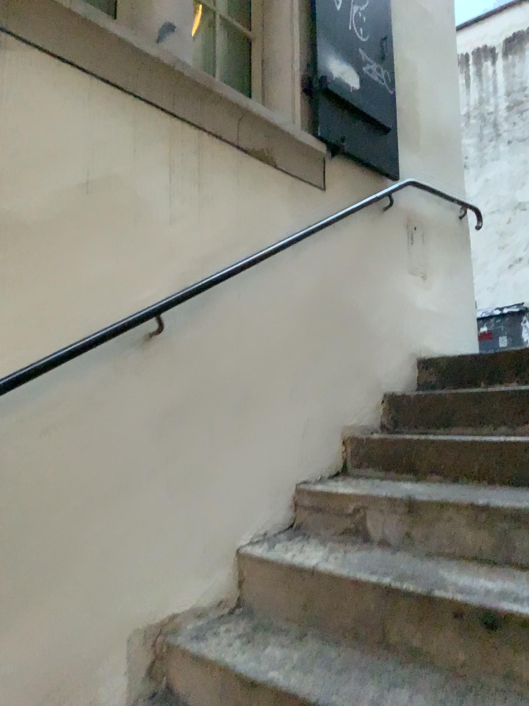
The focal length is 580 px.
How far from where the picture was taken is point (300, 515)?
6.72ft

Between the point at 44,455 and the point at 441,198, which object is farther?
the point at 441,198

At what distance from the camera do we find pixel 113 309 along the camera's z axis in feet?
5.39

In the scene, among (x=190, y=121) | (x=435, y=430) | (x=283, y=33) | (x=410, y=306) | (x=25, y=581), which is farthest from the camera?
(x=410, y=306)

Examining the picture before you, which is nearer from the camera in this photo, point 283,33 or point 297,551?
point 297,551

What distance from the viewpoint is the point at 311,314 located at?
2.31m

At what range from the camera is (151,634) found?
1591 mm

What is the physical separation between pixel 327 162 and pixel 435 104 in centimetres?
126

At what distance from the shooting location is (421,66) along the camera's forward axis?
10.7 feet

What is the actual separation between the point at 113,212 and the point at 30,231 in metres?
0.27

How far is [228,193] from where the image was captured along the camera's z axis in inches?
81.1

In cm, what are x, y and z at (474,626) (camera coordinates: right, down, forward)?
(48, 64, 132)

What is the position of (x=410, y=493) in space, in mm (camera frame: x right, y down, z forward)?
(461, 464, 1830)

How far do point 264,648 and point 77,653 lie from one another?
47 centimetres

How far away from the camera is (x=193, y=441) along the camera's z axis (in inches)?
71.0

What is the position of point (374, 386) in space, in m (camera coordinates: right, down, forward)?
(0.49, 0.18, 2.56)

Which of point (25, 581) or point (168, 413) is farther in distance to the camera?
point (168, 413)

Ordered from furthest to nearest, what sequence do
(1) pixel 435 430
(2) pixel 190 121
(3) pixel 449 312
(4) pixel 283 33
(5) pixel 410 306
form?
(3) pixel 449 312 > (5) pixel 410 306 > (4) pixel 283 33 > (1) pixel 435 430 > (2) pixel 190 121

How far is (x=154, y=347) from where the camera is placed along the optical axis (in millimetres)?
1733

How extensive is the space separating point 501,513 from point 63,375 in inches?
48.3

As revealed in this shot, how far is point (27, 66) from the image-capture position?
1515mm

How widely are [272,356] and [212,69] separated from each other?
1.22 metres

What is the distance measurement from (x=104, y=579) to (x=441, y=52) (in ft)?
11.0
